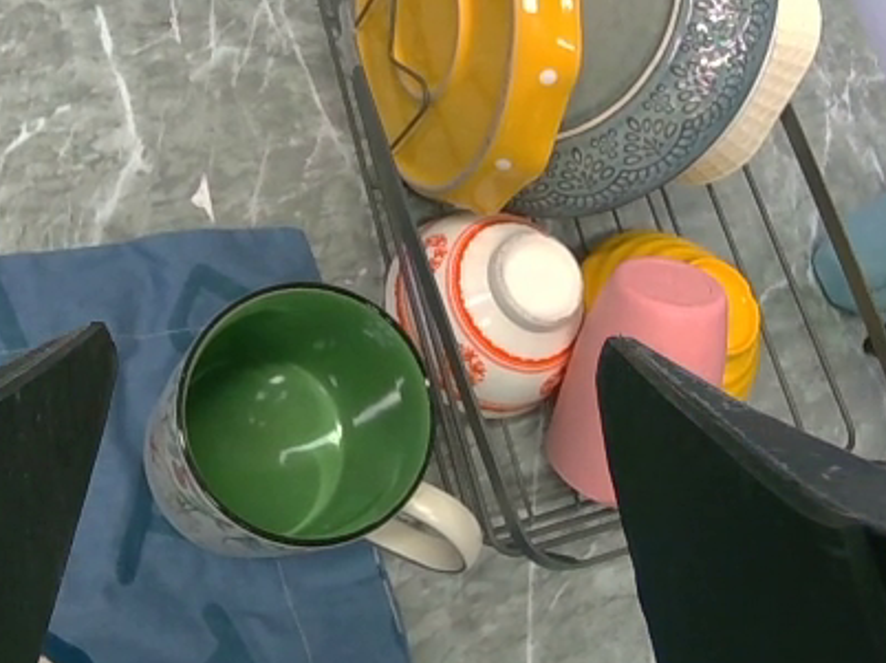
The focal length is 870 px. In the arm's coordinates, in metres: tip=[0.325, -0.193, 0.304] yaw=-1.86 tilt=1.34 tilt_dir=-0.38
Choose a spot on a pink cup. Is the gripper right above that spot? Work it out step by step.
Pink cup: pixel (662, 302)
Where the gripper would land: (131, 529)
Offset right in the picture ~ 0.197 m
Offset up in the picture ~ 0.094 m
Picture right, in the arm's axes = (cos(yaw), sin(yaw)) = (cos(-1.86), sin(-1.86)) = (-0.285, -0.958)
Picture up, in the arm's axes = (-sin(yaw), cos(yaw)) = (0.958, -0.285)
Move = offset right * picture right + offset up * picture up = 0.197 * (-0.285, -0.958) + 0.094 * (0.958, -0.285) = (0.034, -0.216) m
Target = tip + move = (0.325, -0.193) + (0.034, -0.216) = (0.359, -0.409) m
Length of the move = sqrt(0.034**2 + (-0.216)**2) = 0.219 m
Lined up (within 0.02 m)? 0.219 >= 0.02, so no
